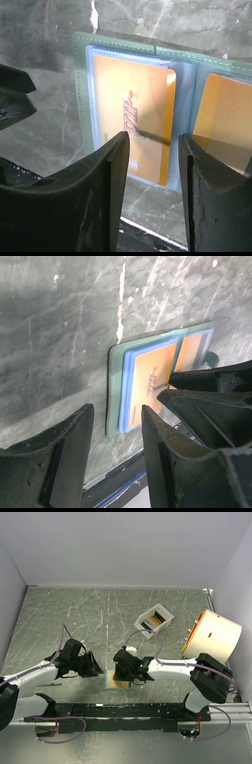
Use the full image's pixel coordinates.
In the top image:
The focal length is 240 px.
From the fingertips, the distance to the sage-green card holder at 115,45 comes to 6.3 centimetres.
